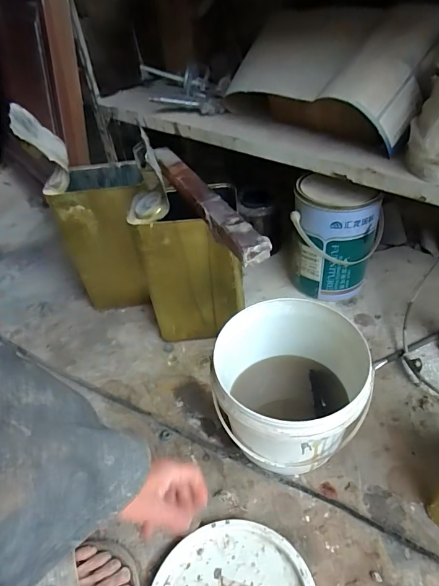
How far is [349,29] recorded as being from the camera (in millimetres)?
694

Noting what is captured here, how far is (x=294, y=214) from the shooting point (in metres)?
0.731

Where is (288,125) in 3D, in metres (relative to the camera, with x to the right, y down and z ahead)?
(0.141, -0.325, 0.789)

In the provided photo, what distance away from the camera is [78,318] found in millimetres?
840

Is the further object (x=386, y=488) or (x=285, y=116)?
(x=285, y=116)

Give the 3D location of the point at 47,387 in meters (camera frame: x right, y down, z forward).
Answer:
(-0.091, 0.051, 0.211)

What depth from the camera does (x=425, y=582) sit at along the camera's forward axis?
1.413 ft

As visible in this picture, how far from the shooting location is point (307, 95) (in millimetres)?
677

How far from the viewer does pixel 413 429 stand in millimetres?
575

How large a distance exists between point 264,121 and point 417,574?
801mm

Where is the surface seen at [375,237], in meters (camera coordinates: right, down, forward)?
(0.297, -0.101, 0.721)

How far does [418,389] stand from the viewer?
625 millimetres

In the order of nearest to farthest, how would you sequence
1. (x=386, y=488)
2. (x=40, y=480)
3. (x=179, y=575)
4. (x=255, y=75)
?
(x=40, y=480) < (x=179, y=575) < (x=386, y=488) < (x=255, y=75)

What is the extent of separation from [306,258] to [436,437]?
1.283 feet

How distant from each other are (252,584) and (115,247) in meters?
0.591

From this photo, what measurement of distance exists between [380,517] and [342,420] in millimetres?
185

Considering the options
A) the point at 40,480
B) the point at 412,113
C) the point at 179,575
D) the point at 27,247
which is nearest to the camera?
the point at 40,480

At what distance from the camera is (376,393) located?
24.55 inches

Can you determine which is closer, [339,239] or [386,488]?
[386,488]

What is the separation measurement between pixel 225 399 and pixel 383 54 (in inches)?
23.38

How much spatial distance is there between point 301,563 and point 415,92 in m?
0.706

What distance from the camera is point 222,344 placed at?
1.731 ft

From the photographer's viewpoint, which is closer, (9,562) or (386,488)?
(9,562)
